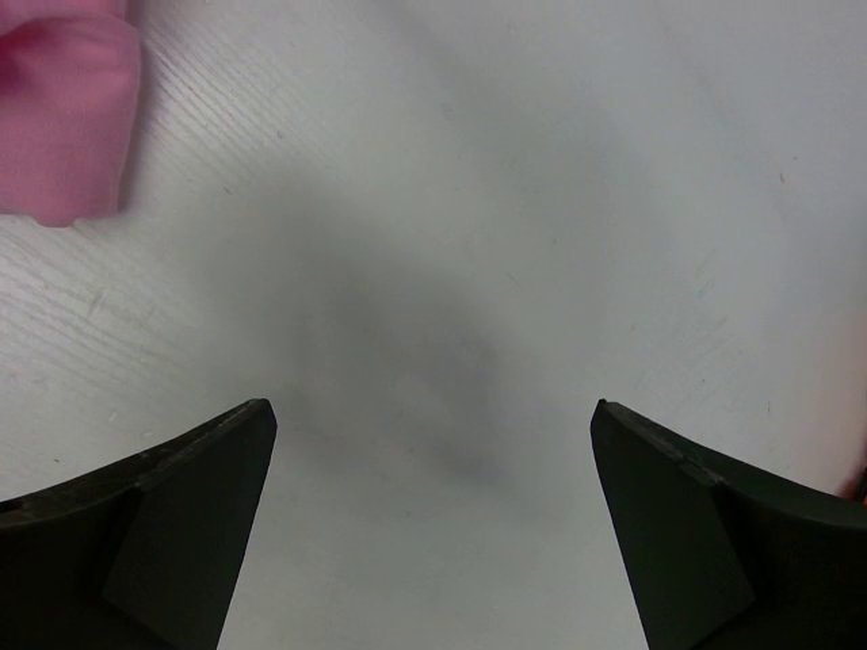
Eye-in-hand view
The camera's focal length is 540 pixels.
Measured at the fingertips, my distance to the pink cloth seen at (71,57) is 129 millimeters.
